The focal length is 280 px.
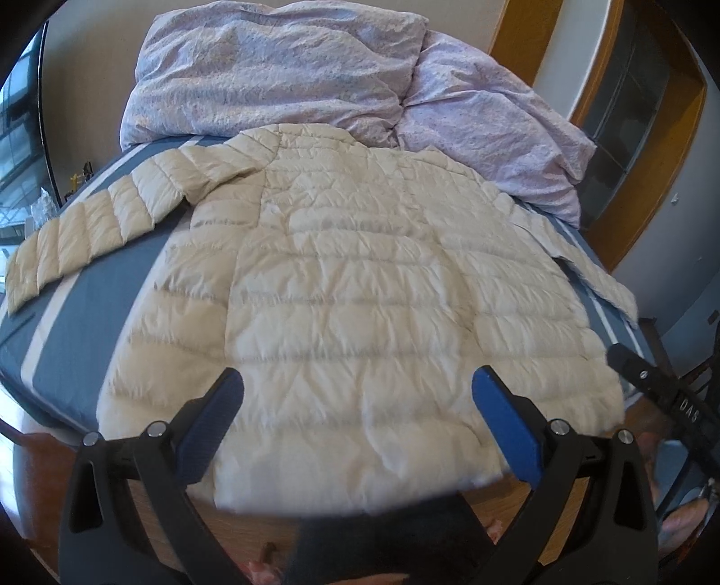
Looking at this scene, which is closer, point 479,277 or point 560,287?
point 479,277

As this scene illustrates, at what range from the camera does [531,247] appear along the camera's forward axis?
1.233 feet

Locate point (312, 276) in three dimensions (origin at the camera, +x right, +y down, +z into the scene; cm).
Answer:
(-3.7, -1.3, 21.6)

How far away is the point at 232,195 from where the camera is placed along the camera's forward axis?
0.901 feet

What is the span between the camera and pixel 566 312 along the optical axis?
0.927ft

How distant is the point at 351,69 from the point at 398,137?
18.1 centimetres

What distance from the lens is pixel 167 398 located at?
0.14 meters

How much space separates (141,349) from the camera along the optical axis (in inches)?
5.79

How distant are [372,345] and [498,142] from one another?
22.00 inches

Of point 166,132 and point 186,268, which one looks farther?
point 166,132

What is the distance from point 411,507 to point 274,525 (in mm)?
87

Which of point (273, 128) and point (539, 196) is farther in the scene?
point (539, 196)

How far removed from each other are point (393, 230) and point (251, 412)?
0.22 metres

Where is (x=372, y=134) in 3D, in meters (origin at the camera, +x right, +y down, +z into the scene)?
(0.027, -0.319, 0.493)

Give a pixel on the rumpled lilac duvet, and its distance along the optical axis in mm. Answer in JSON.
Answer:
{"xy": [279, 68], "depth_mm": 390}

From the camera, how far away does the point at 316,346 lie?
0.18 m

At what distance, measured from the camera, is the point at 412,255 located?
10.29 inches

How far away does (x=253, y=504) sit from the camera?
114 mm
